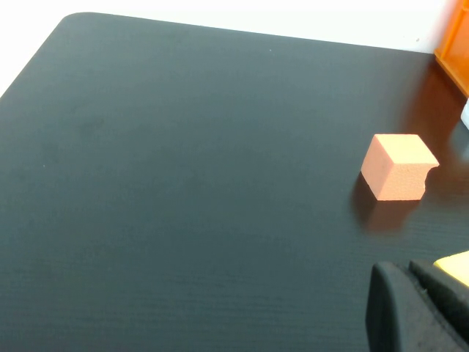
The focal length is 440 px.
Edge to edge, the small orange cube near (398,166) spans 6 centimetres.
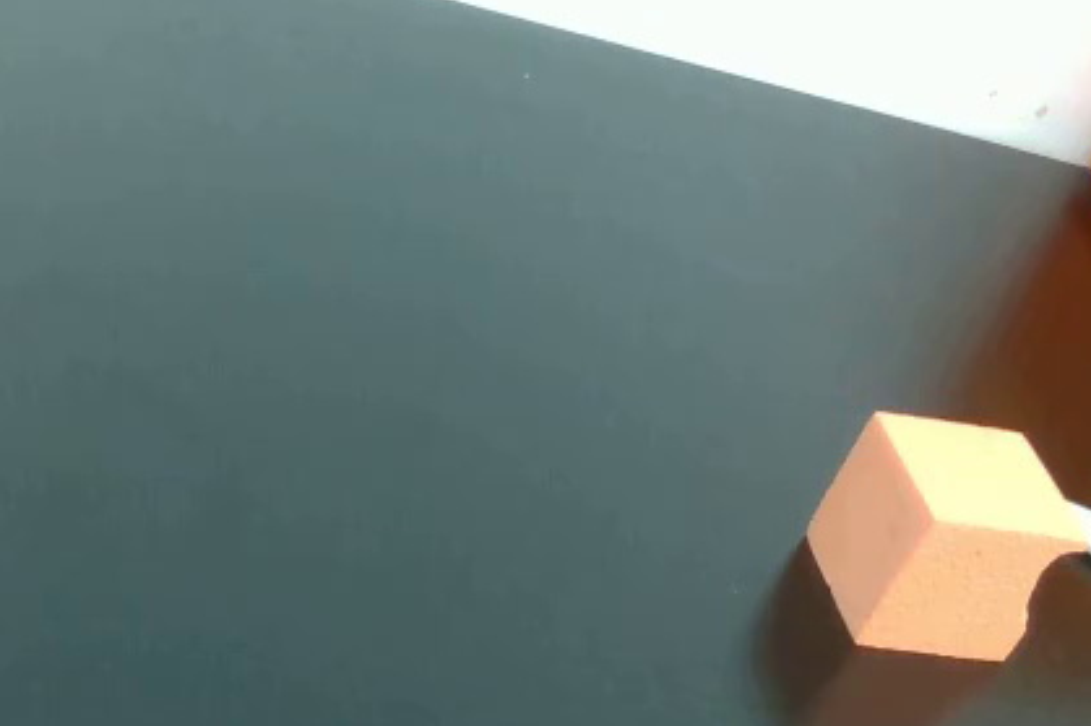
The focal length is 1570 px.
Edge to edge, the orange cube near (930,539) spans 5 centimetres.
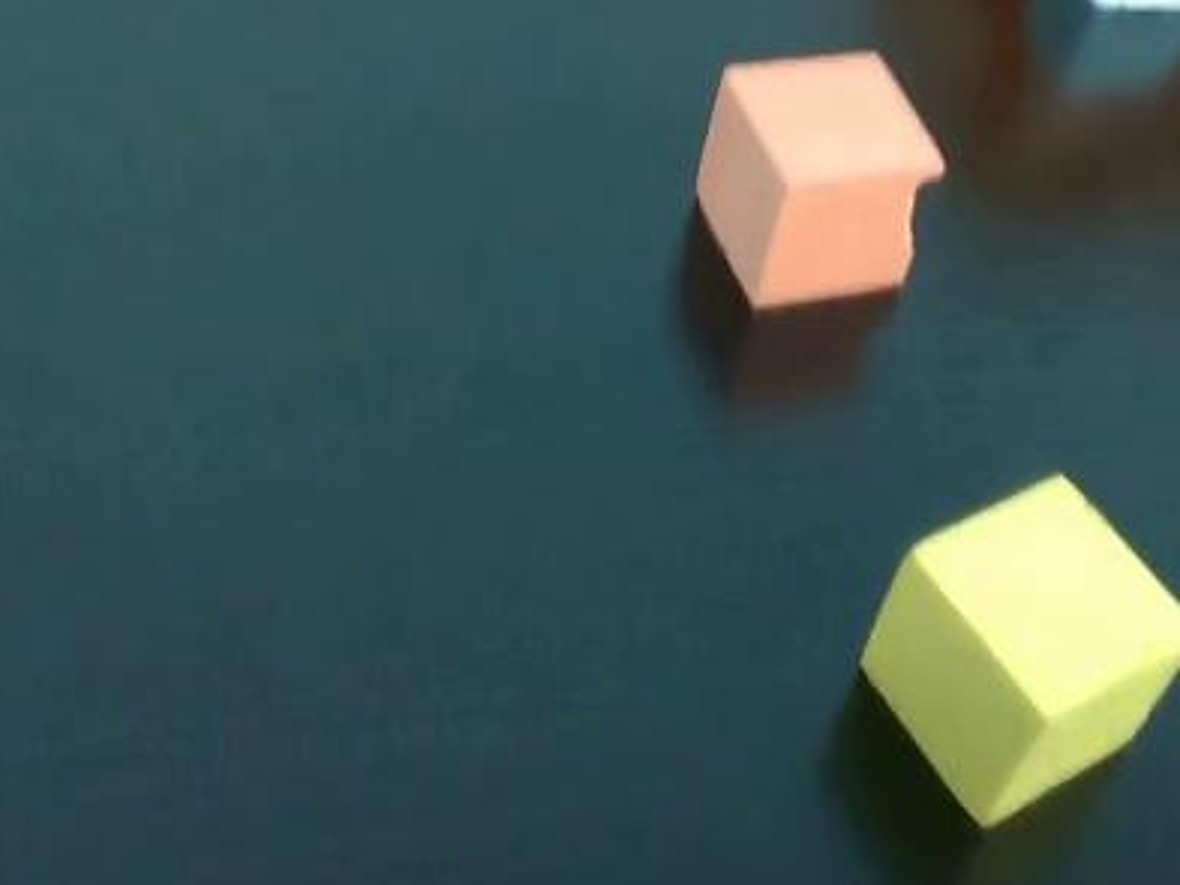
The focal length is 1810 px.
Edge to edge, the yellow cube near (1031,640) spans 5 centimetres.
